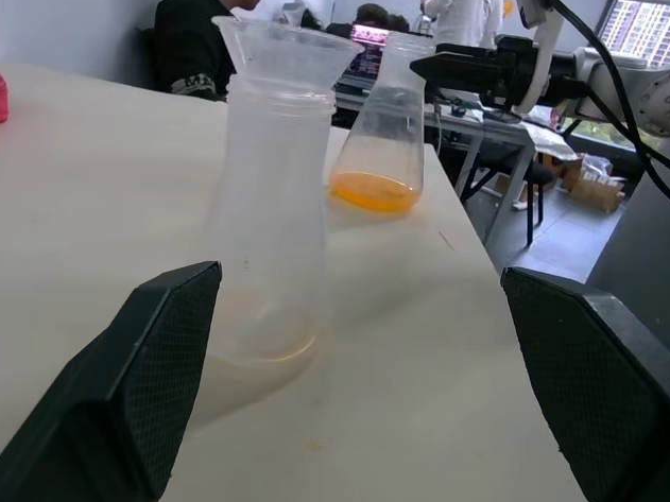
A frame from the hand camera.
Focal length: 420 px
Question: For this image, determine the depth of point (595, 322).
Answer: Approximately 6.9 centimeters

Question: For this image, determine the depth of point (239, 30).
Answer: Approximately 14.9 centimeters

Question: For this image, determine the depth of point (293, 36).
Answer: Approximately 15.0 centimeters

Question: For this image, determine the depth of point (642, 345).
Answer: Approximately 6.3 centimeters

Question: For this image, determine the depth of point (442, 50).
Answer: Approximately 35.6 centimeters

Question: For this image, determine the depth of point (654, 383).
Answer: Approximately 5.8 centimeters

